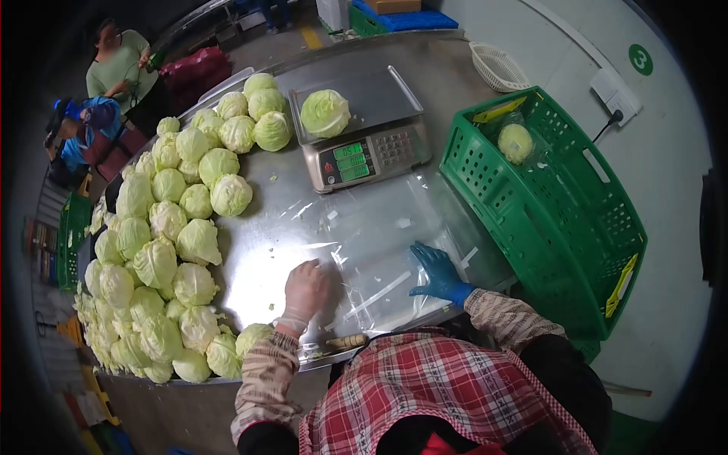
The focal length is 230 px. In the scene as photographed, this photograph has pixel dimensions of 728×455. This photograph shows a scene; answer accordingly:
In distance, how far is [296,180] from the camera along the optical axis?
64.7 cm

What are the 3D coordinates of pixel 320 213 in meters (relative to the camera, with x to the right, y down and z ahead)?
(-0.112, -0.037, 0.608)

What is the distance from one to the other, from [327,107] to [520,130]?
1.808ft

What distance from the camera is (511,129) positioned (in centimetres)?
54.4

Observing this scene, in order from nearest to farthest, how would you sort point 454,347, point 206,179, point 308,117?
point 454,347, point 308,117, point 206,179

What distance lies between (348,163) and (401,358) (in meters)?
0.472

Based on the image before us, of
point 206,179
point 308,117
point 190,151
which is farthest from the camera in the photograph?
point 206,179

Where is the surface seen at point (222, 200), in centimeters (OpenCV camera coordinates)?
(-37.0, -7.1, 53.0)

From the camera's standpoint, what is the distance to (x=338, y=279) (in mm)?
554

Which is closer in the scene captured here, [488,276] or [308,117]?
[308,117]

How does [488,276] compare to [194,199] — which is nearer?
[194,199]

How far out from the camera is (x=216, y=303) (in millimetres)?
565

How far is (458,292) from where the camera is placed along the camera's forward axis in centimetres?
46.8

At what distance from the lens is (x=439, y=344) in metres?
0.278

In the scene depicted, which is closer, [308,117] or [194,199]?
[308,117]

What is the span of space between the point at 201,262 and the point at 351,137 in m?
0.543

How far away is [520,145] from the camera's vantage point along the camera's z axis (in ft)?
1.746

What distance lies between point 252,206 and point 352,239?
1.052ft

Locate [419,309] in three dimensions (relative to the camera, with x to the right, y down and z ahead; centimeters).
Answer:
(13.8, 19.7, 52.9)

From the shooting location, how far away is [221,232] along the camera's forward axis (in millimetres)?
626

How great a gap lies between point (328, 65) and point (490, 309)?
902 millimetres

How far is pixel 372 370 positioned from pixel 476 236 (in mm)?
495

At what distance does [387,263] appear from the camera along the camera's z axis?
0.559m
